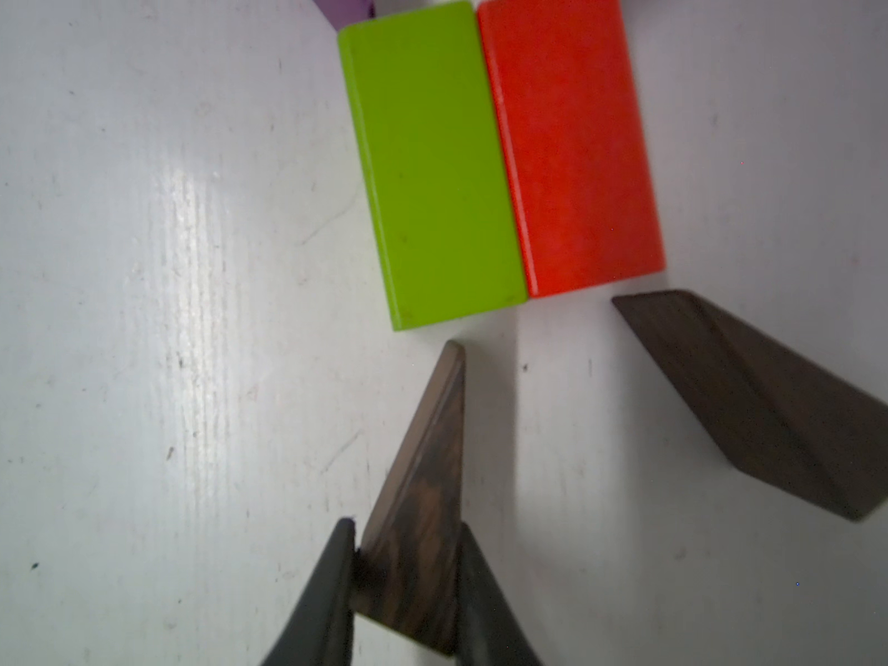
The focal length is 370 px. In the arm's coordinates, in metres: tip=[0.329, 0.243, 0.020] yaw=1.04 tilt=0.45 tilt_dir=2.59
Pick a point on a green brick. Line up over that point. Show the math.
Green brick: at (415, 70)
Spot straight below the gripper: (396, 544)
Error right in the image ≈ 0.003 m
Error up in the image ≈ 0.102 m
Image right, in the arm's axes = (cos(yaw), sin(yaw)) = (cos(1.04), sin(1.04)) = (0.506, 0.862)
Image up, in the arm's axes = (-sin(yaw), cos(yaw)) = (-0.862, 0.506)
Move = error right * image right + error up * image up = 0.003 * (0.506, 0.862) + 0.102 * (-0.862, 0.506) = (-0.086, 0.054) m
Target = tip + move = (0.329, 0.243) + (-0.086, 0.054) = (0.243, 0.297) m
Length of the move = sqrt((-0.086)^2 + 0.054^2) = 0.102 m
Already lined up (within 0.02 m)? 0.102 >= 0.02, so no
